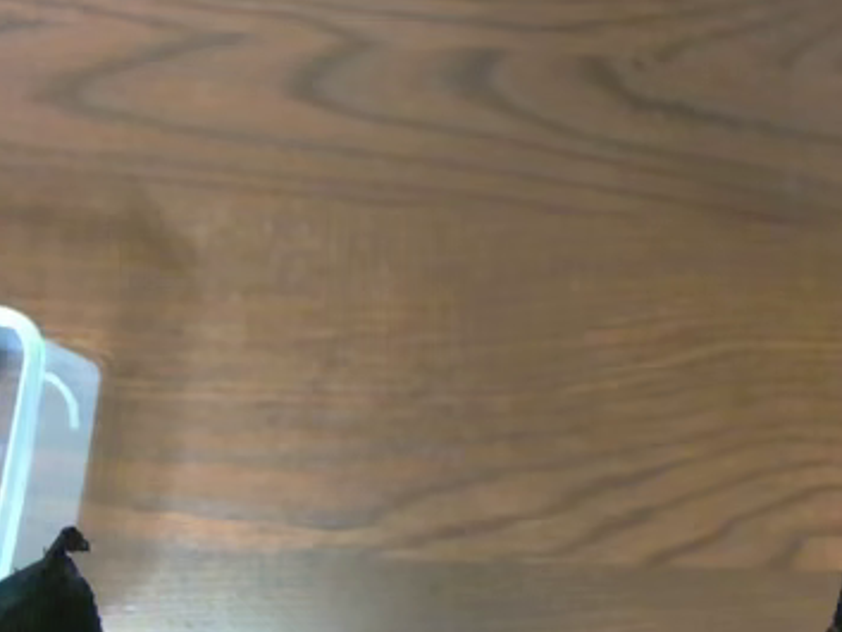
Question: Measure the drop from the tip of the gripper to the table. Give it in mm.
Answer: 318 mm

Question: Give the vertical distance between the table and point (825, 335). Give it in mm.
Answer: 0 mm

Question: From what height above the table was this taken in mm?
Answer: 417 mm

